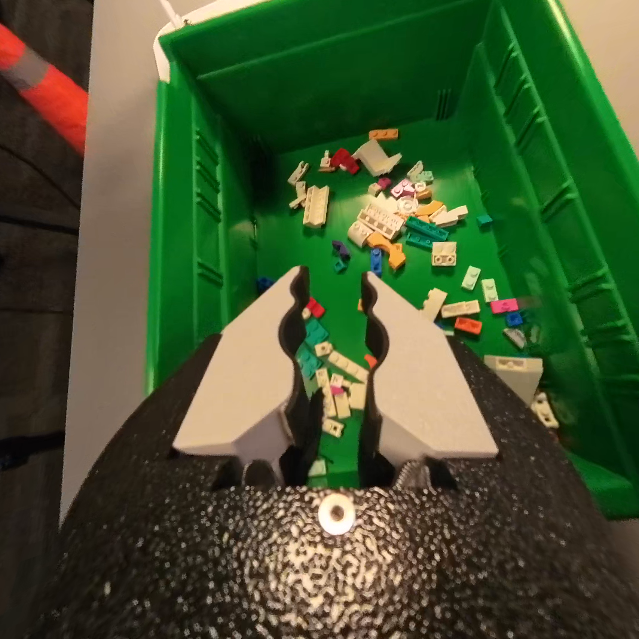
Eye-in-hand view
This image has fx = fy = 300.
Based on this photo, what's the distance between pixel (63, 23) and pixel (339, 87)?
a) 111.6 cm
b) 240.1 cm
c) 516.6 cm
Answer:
b
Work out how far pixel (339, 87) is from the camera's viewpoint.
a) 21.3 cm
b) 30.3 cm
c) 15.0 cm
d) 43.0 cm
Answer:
a
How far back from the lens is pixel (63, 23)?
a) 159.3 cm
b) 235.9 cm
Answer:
a
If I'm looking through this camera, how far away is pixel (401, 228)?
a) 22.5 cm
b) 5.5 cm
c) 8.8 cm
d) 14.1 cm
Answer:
a
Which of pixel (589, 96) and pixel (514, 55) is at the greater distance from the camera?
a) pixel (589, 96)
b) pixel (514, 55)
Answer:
b
